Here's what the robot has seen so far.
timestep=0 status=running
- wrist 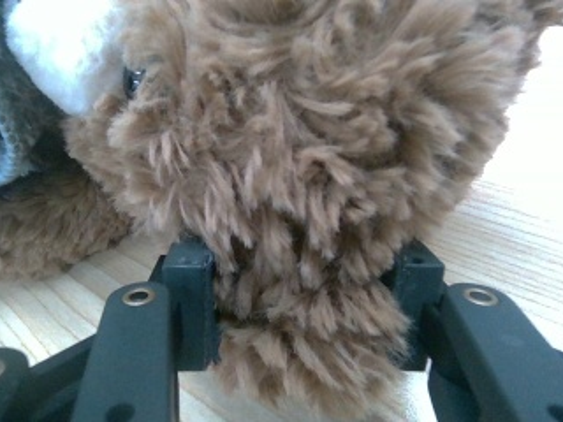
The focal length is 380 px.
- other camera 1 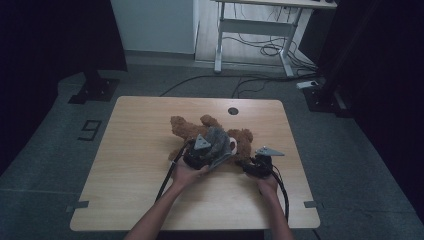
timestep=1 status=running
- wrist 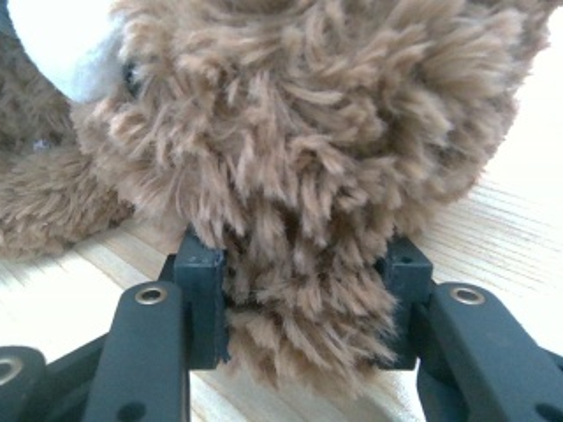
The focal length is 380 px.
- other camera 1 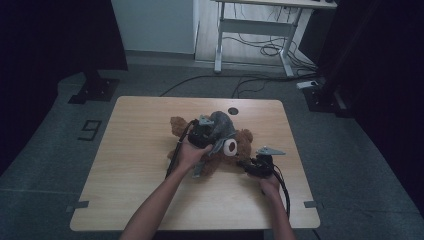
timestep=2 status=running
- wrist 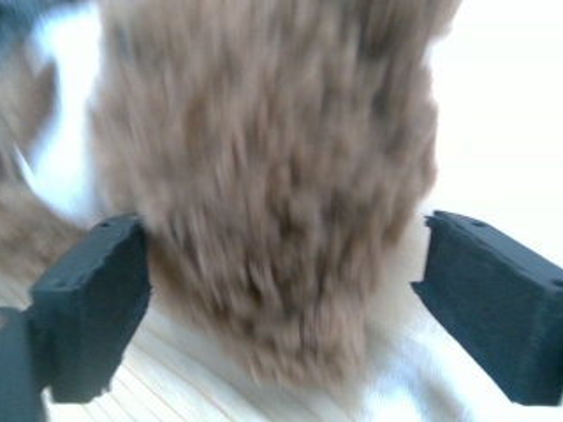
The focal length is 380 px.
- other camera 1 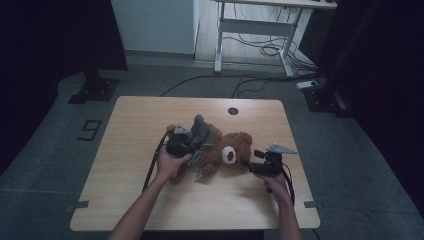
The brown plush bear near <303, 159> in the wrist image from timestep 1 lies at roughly 6.5 cm from the camera.
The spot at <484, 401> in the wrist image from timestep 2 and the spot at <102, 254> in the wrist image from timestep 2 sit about 11.8 cm from each other.
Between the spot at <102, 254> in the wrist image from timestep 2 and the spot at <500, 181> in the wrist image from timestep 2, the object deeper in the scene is the spot at <500, 181> in the wrist image from timestep 2.
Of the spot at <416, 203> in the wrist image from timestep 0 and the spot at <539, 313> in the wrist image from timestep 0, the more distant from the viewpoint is the spot at <539, 313> in the wrist image from timestep 0.
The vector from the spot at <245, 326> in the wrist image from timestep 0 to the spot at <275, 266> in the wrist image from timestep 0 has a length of 1.6 cm.
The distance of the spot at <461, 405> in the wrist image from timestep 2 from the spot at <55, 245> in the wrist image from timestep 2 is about 16.6 cm.
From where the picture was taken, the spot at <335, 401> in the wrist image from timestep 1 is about 9.3 cm away.
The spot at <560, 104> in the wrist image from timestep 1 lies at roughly 16.9 cm from the camera.
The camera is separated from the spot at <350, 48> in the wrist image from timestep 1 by 6.1 cm.
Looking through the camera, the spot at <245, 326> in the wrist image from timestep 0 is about 7.6 cm away.
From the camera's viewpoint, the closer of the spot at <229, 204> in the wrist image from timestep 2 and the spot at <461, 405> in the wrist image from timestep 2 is the spot at <229, 204> in the wrist image from timestep 2.
